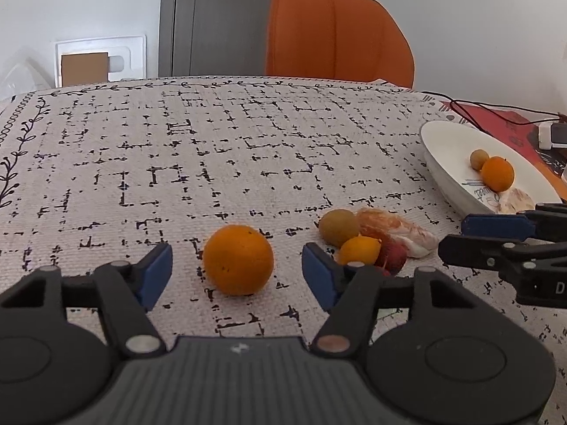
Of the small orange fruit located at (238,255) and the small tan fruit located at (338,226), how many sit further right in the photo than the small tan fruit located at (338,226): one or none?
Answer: None
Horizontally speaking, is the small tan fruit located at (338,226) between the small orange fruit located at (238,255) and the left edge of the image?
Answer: No
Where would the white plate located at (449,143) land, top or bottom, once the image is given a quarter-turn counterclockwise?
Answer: Top
